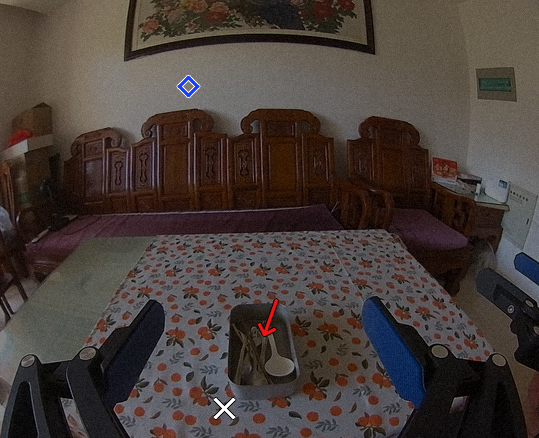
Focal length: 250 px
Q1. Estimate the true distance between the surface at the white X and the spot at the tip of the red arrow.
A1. Somewhere around 182 millimetres.

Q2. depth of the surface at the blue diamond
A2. About 1444 millimetres.

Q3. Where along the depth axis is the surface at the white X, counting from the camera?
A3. 324 millimetres.

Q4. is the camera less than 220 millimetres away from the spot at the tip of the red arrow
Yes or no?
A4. no

